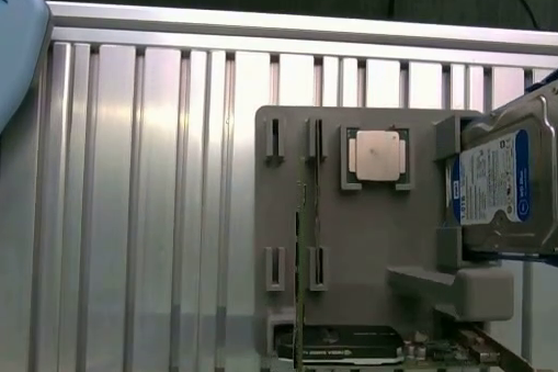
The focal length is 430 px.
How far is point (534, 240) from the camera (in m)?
0.26
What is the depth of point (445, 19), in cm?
130.1
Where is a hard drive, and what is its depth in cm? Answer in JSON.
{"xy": [525, 173], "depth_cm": 27.2}
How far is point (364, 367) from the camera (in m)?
0.30
